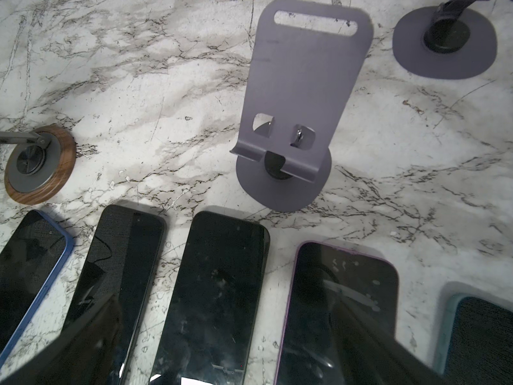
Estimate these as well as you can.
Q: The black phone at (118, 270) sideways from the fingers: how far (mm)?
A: 103 mm to the left.
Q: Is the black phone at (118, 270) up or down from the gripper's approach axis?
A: Down.
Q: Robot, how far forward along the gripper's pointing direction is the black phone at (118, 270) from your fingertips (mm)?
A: ~85 mm.
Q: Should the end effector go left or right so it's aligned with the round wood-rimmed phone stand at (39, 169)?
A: Left.
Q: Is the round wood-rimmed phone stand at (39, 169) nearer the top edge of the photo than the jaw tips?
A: Yes.
